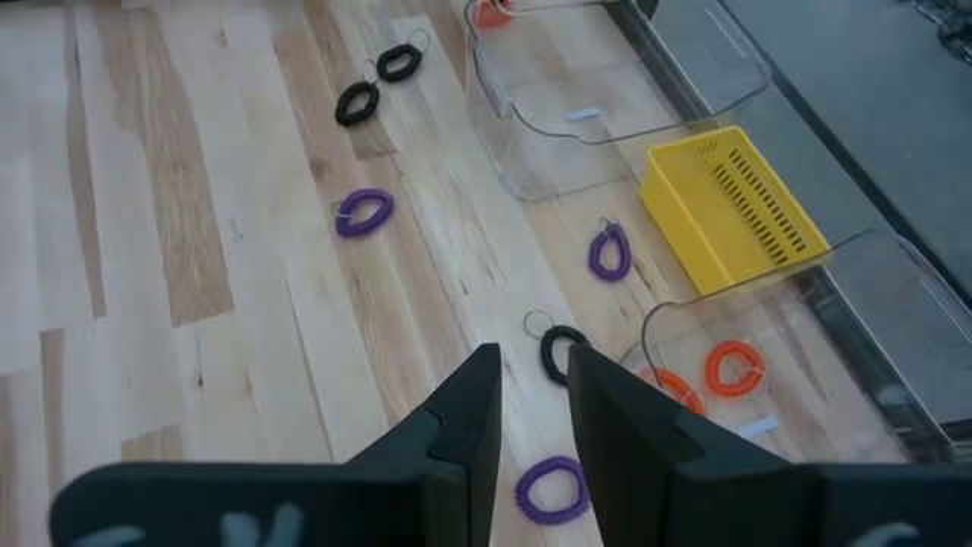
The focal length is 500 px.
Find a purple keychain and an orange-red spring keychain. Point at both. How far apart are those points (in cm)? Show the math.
Purple keychain: at (350, 228), depth: about 43.0 cm
Orange-red spring keychain: at (734, 389), depth: about 41.0 cm
Offset in the image plane: about 35.3 cm
Depth offset = 43.0 - 41.0 = 2.0 cm
Total distance = sqrt(offset in the image plane^2 + depth offset^2) = sqrt(35.3^2 + 2.0^2) = 35.4 cm
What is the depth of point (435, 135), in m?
0.491
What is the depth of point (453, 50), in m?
0.546
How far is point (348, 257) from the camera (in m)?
0.421
